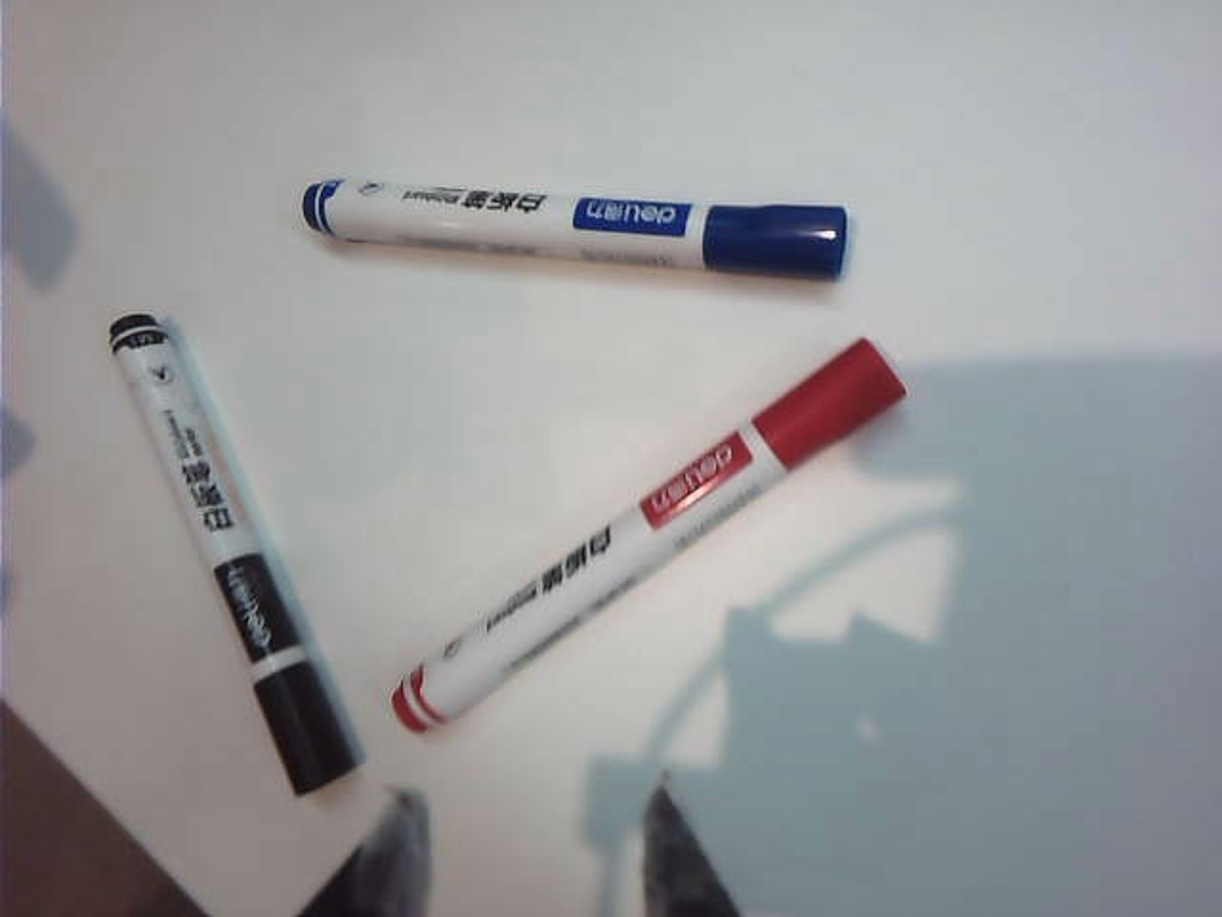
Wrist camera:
> Mirror this picture across its horizontal midline: is the black marker at <302, 721> now right or left of centre?
A) left
B) right
A) left
> Which way should the black marker at <302, 721> slide to get closer to the centre of the photo, right or left?
A) right
B) left
A) right
> If the image were displayed upside down on a monitor, which of the blue-capped marker at <791, 239> or the black marker at <302, 721> would a viewer see further down the screen?
A) the blue-capped marker
B) the black marker
A) the blue-capped marker
> Using top-left origin pixel coordinates, which of the red marker at <854, 386> or the blue-capped marker at <791, 239> has the maximum vertical coordinate?
A) the red marker
B) the blue-capped marker
A) the red marker
